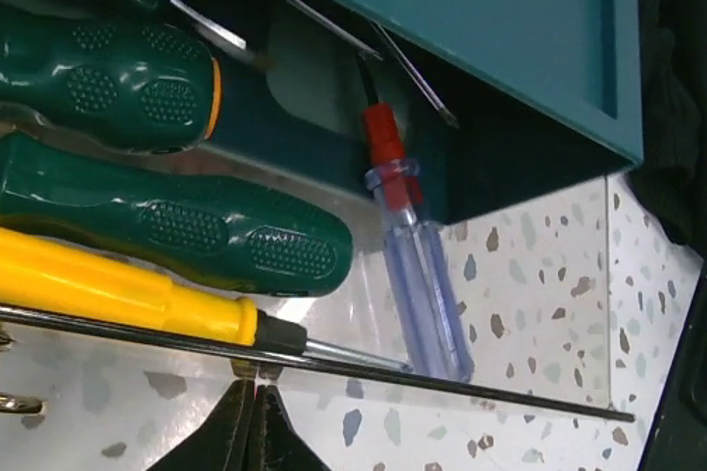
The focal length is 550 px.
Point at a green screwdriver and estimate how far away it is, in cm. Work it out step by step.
Location: (134, 85)
Edge pixels: (16, 121), (30, 14)
Apparent size = √((30 − 16)² + (121 − 14)²) = 108 px
Real size ≈ 2.5 cm
Distance = focal length × real size ÷ apparent size = 550 × 2.5 ÷ 108 = 12.7 cm
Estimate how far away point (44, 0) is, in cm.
15.0
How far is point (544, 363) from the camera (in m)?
0.376
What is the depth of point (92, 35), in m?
0.132
